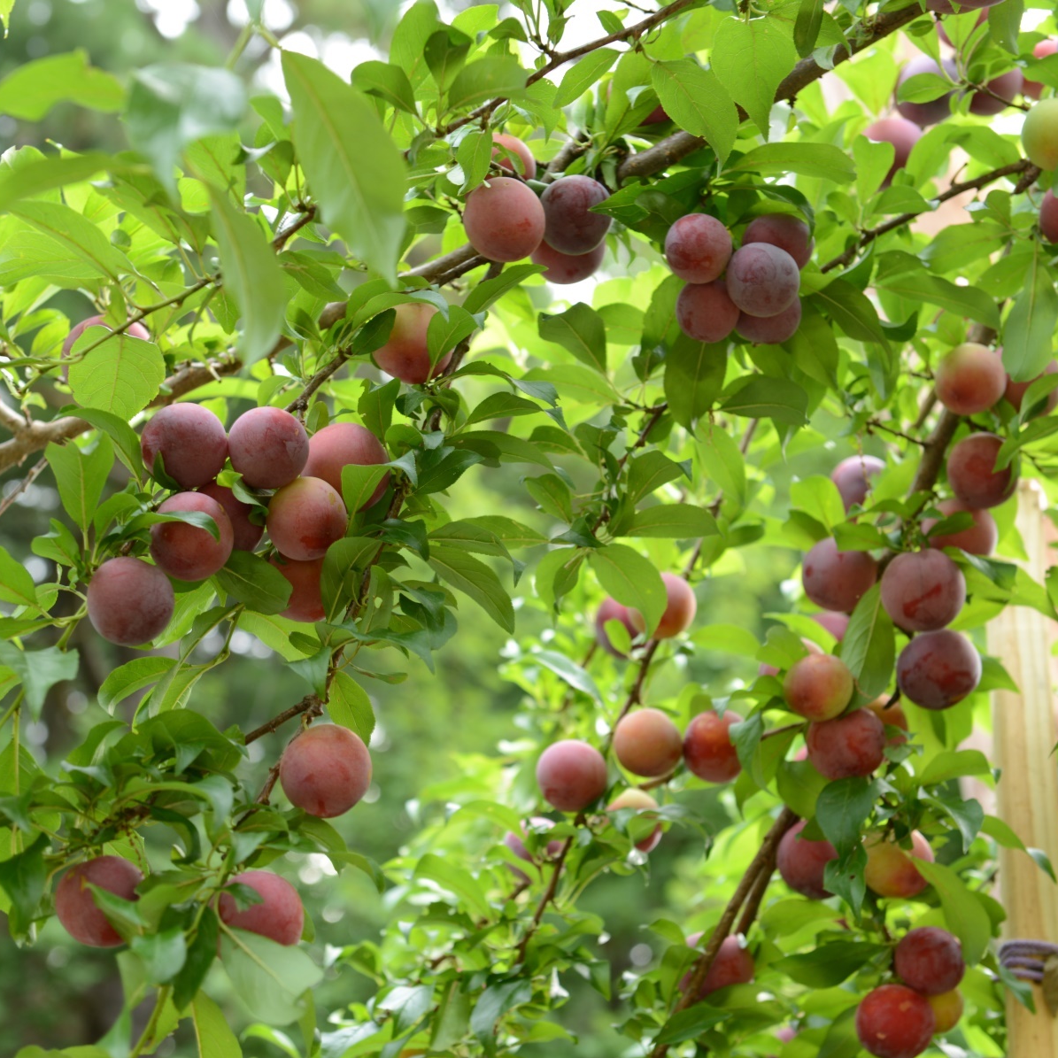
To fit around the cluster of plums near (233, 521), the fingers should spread 0.15 m.
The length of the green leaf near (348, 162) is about 0.09 m.
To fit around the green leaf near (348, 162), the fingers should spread 0.03 m.
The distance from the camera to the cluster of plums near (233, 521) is 0.74 m.
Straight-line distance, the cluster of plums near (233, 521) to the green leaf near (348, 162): 0.22 m.
